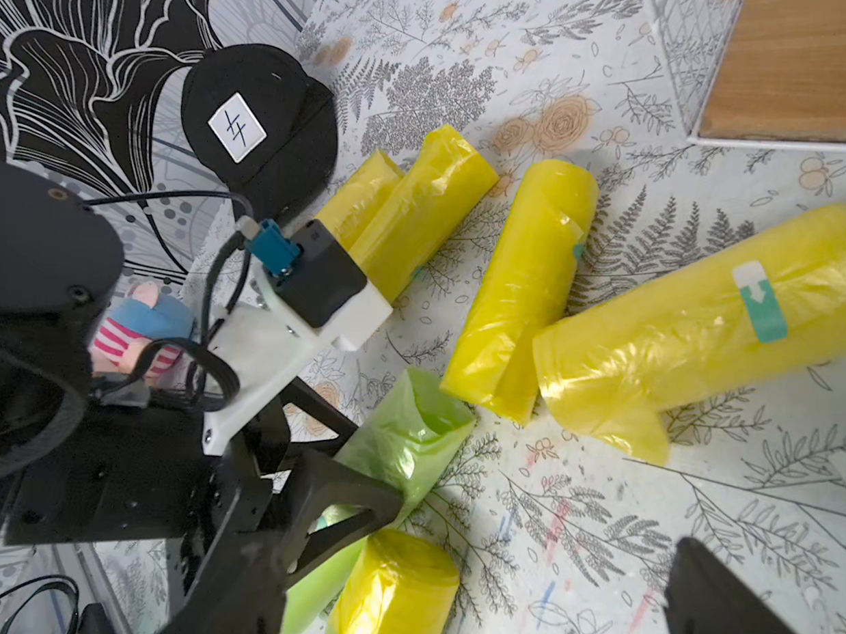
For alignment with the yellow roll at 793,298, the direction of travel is right.
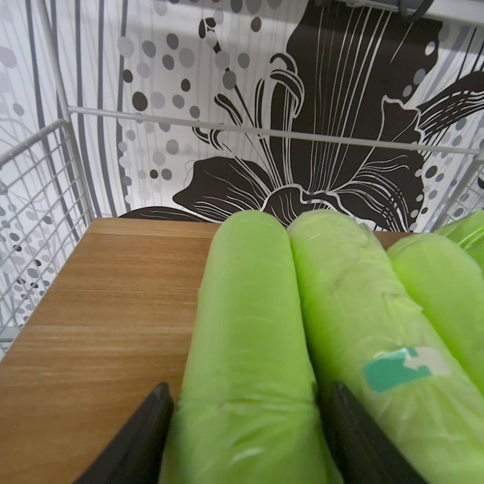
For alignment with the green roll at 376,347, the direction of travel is right.
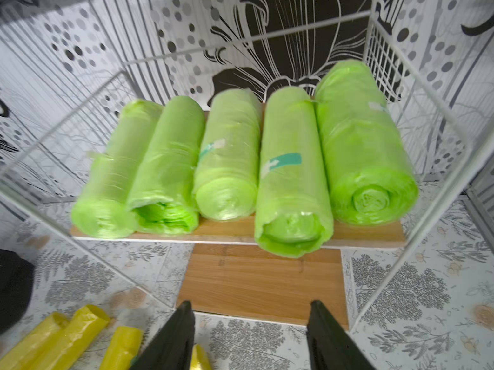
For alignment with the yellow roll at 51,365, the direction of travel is left.
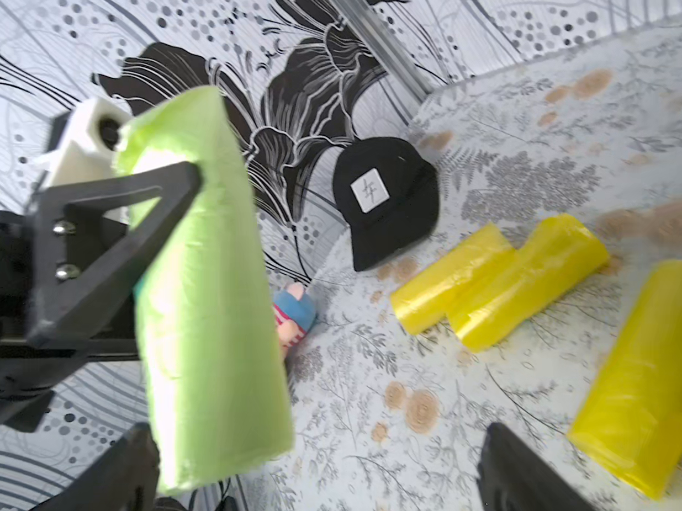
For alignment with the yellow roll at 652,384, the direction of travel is right.
